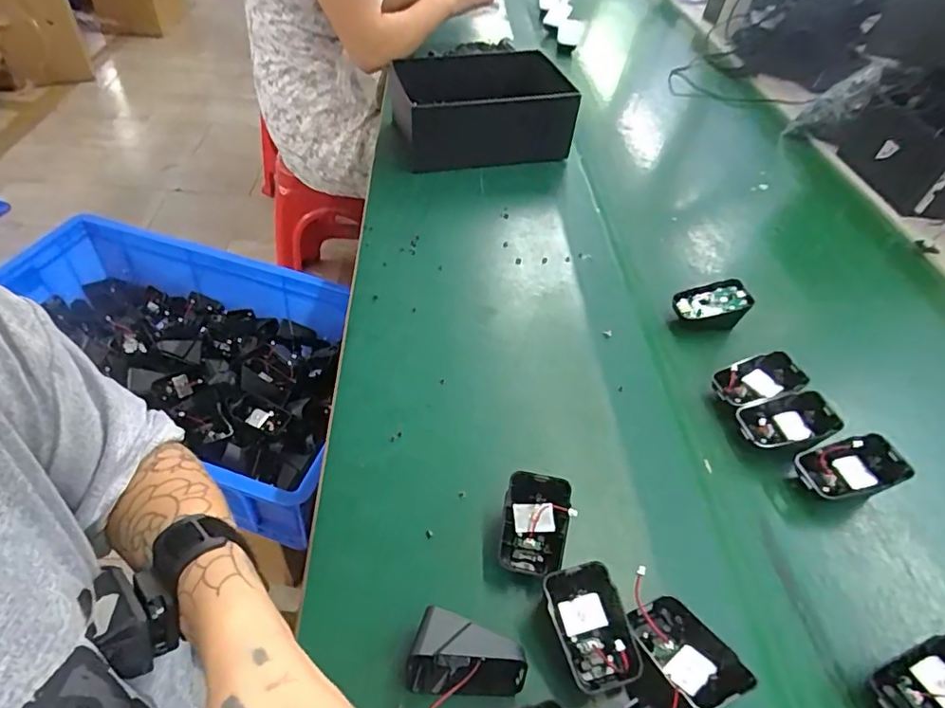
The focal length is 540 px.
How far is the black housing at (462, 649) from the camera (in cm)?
33.2
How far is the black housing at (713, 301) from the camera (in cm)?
55.1
